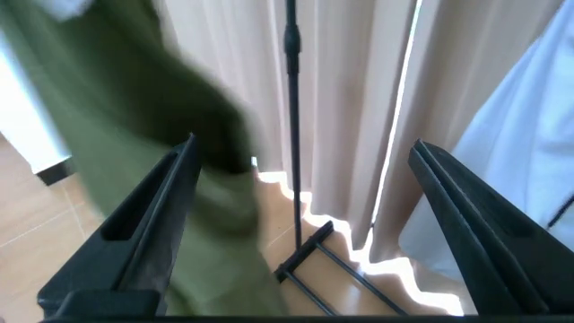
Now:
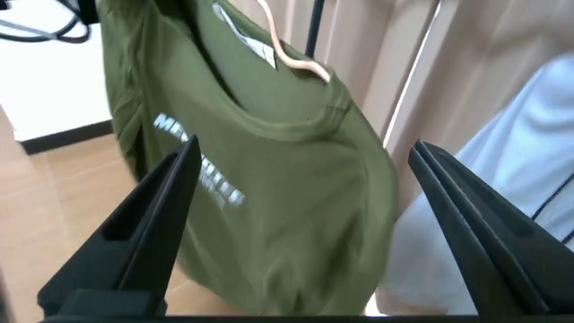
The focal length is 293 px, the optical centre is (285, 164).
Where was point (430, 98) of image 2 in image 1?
[441, 48]
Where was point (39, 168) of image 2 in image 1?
[59, 196]
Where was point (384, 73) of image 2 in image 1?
[382, 29]
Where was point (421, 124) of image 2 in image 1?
[436, 80]
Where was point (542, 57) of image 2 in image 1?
out of view
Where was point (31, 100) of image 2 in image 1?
[38, 131]
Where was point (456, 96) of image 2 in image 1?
[472, 39]
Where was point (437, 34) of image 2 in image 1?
out of view
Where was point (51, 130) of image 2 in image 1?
[63, 157]
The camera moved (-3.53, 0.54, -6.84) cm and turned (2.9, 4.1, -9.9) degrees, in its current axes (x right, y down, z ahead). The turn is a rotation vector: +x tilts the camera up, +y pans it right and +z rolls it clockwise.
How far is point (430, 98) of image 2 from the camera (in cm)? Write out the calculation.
Match in image 1: (441, 48)
Lens distortion: small
Without the rotation = (441, 48) rotated by (-2.9, -4.1, 9.9) degrees = (428, 94)
Shift in y = 94 - 98 = -4 px, too small to triangulate
Depth by eye: about 66.8 cm
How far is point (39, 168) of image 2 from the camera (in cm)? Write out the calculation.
Match in image 1: (59, 196)
Lens distortion: small
Without the rotation = (59, 196) rotated by (-2.9, -4.1, 9.9) degrees = (19, 170)
Shift in x = 19 - 39 = -20 px
Pixels from centre = 19 - 285 = -266 px
Depth = (focal length * move right - pixels from centre * move ahead) / shift = (293 * (-3.53) - (-266) * (-6.84)) / (-20) = (-1034.29 - 1819.44) / (-20) = -2853.73 / (-20) = 142.7 cm
